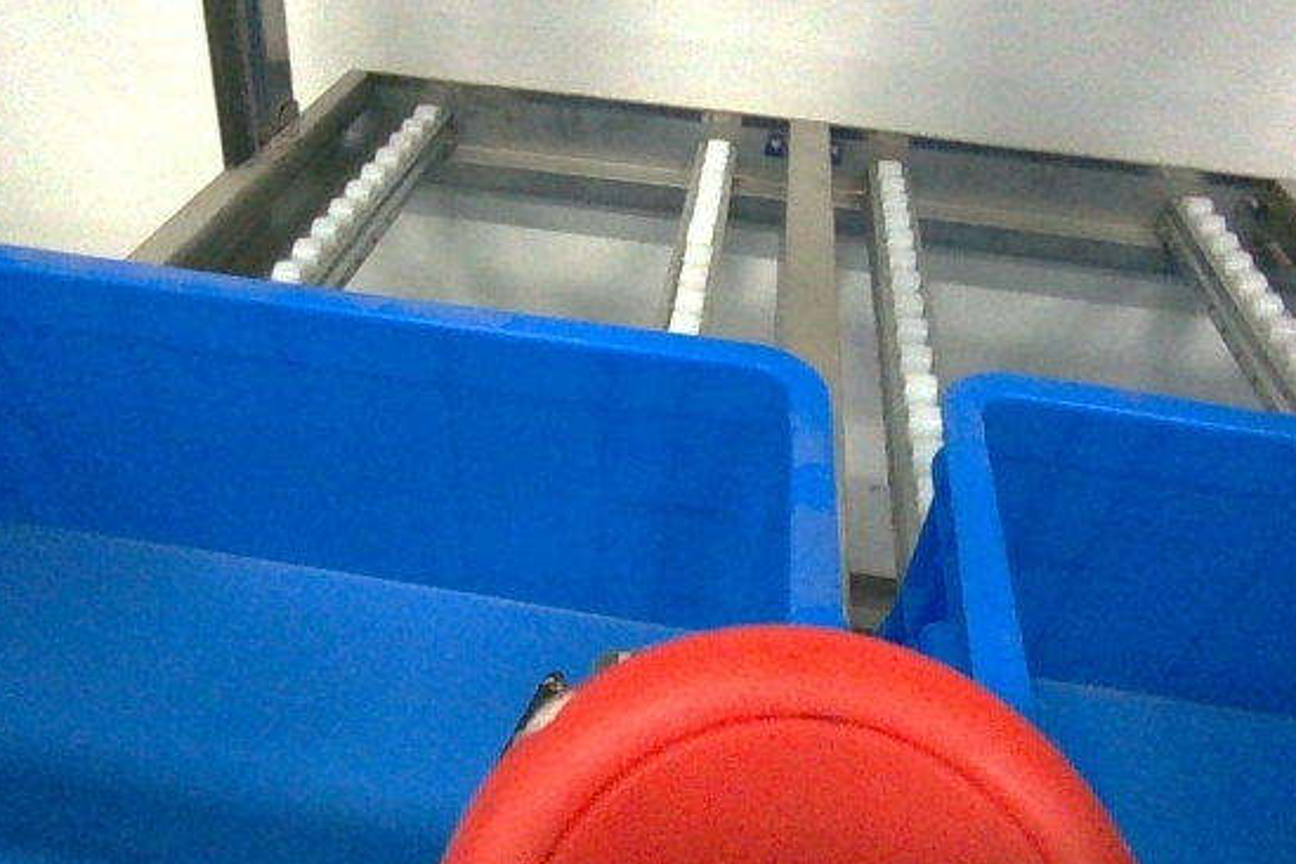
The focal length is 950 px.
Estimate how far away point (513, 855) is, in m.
0.070
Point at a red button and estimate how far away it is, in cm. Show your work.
Position in the image: (799, 848)
Opposite edges: (456, 832), (1117, 832)
Span in the image = 1117 - 456 = 661 px
Real span ≈ 5.0 cm
Depth = focal length × real span / span in the image = 950 × 5.0 / 661 = 7.2 cm
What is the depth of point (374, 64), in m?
0.958
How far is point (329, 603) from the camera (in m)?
0.456
